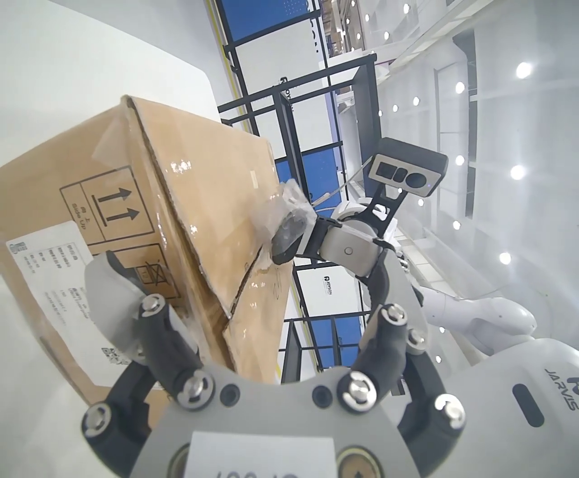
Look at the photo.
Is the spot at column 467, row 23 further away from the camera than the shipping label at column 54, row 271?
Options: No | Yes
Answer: Yes
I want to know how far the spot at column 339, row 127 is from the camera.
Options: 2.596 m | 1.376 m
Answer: 2.596 m
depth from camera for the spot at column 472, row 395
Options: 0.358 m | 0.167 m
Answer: 0.358 m
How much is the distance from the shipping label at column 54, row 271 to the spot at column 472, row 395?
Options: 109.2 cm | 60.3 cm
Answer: 60.3 cm
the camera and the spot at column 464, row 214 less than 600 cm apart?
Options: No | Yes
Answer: Yes
